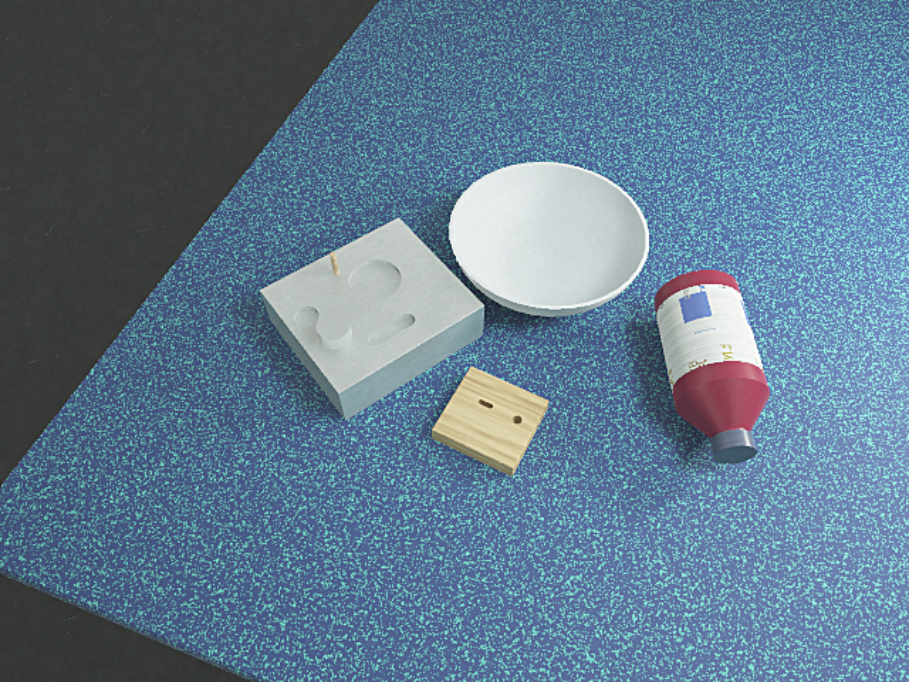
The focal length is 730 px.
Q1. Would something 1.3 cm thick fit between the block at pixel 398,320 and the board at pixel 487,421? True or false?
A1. True.

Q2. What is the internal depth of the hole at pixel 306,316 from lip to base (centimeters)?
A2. 0.5

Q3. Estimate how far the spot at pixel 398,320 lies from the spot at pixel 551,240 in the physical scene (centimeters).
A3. 18.6

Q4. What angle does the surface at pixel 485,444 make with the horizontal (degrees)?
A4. 1

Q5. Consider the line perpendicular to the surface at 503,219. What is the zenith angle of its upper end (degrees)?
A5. 38

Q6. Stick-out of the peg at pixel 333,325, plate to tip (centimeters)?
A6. 1.3

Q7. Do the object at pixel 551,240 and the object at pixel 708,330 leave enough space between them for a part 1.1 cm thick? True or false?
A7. True.

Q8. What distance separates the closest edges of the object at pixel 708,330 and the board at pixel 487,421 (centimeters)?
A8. 9.5

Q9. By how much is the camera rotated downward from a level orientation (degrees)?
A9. 55

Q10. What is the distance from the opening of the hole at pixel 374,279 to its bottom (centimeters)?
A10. 0.5

